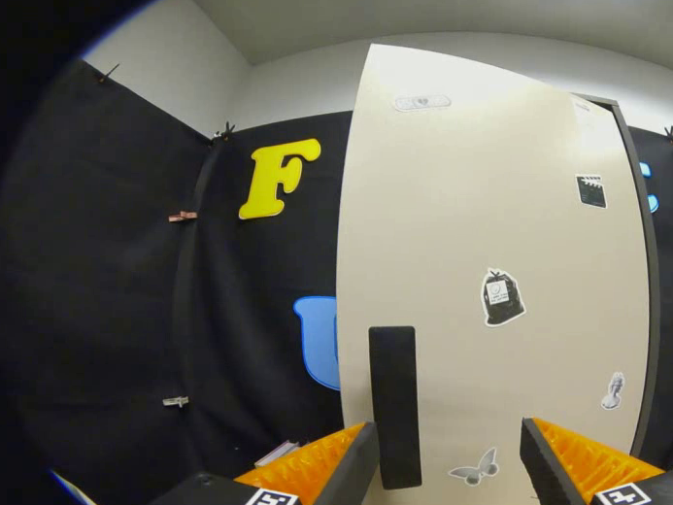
How far is the surface at x=226, y=160 from me, looking through this camera? Answer in cm.
The depth is 106.4 centimetres.
Give me the range from the camera to the surface at x=592, y=321. Answer in cm.
Estimated at 22.3 centimetres.
Which object lies further away from the lens, the surface at x=608, y=260 or the surface at x=587, y=83?
the surface at x=587, y=83
